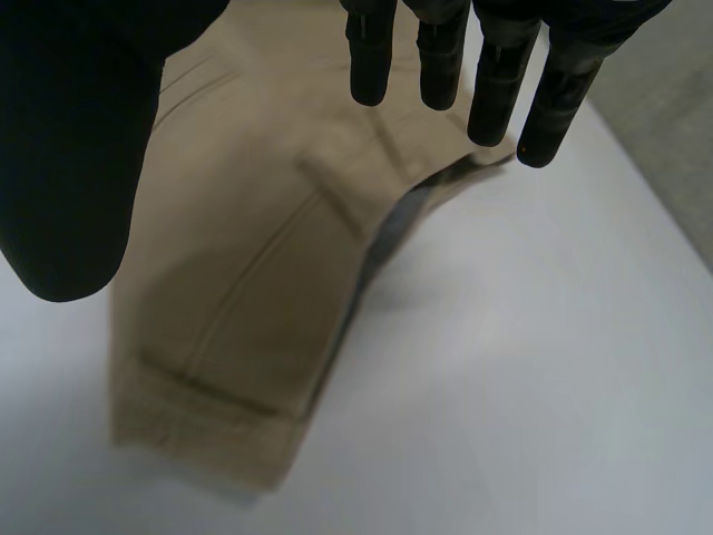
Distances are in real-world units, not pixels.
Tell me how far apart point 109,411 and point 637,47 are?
76.5cm

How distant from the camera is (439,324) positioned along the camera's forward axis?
0.260 meters

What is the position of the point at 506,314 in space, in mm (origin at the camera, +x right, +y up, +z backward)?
(104, -34, -296)

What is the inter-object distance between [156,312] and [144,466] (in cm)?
6.1

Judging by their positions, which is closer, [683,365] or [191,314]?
[191,314]

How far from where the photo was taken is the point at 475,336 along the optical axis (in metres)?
0.271

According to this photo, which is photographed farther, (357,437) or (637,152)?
(637,152)

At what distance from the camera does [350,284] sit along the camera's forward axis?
243 mm

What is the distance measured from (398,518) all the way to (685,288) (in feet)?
1.588

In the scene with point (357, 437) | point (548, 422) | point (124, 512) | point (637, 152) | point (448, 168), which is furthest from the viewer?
point (637, 152)

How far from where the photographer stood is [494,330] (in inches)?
11.11

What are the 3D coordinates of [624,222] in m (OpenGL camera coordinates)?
(0.313, 0.048, -0.501)

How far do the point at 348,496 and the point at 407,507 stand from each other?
3.1cm

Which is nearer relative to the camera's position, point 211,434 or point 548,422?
point 211,434

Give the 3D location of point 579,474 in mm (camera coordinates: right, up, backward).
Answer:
(136, -126, -260)

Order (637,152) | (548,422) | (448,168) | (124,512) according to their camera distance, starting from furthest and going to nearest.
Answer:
(637,152) > (448,168) > (548,422) > (124,512)

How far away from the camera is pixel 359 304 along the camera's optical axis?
23.9cm

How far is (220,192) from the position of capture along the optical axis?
232 millimetres

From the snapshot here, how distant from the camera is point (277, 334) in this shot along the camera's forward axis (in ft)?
0.685

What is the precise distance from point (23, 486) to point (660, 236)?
0.643m

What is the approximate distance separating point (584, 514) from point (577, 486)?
0.56 inches

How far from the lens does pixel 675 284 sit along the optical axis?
1.600ft

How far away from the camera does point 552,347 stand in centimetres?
30.4
